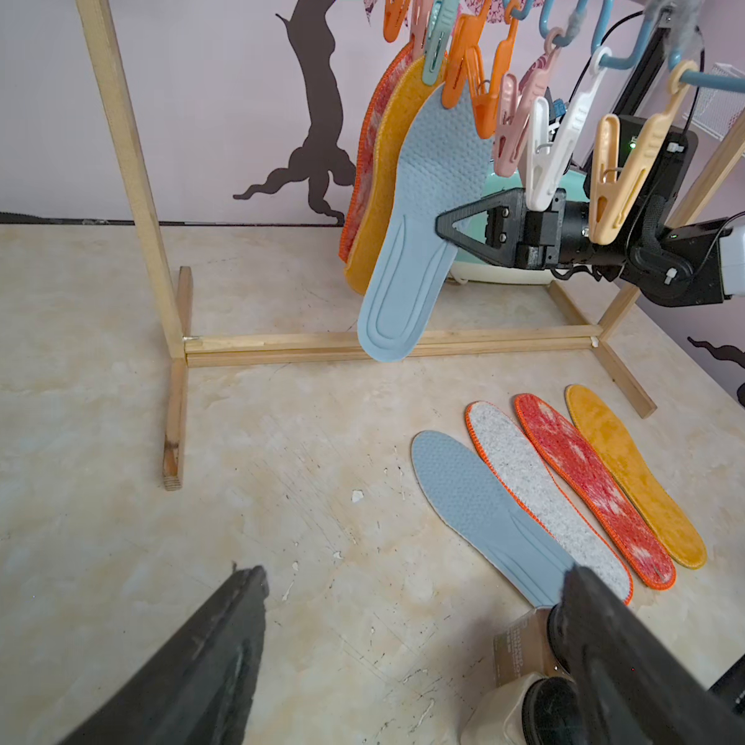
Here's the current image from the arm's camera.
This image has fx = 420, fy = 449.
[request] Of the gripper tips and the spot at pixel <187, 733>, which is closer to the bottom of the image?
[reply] the spot at pixel <187, 733>
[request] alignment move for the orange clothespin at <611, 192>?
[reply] right: 165 millimeters, up: 47 millimeters
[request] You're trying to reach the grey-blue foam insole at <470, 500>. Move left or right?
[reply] right
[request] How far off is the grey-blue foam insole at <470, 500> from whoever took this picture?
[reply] roughly 431 millimeters
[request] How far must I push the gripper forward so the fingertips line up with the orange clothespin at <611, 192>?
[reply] roughly 294 millimeters
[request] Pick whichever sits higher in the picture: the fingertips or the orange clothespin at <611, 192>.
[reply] the orange clothespin at <611, 192>
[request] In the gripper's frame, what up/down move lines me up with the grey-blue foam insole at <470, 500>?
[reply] down: 231 millimeters
